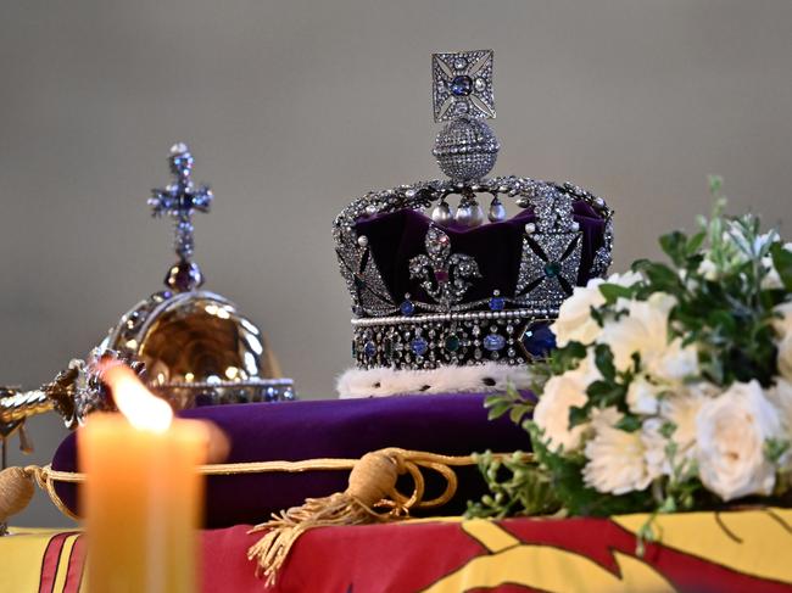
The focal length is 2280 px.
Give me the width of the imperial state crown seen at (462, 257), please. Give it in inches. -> 8.2 in or so.
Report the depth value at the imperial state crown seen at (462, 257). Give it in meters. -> 1.928 m or so.
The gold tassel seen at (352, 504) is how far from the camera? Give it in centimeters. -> Roughly 158.8 cm from the viewpoint.
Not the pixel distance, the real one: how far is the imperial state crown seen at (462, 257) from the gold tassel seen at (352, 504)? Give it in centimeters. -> ~39.4 cm
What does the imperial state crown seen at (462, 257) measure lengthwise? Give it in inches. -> 11.7 in end to end.
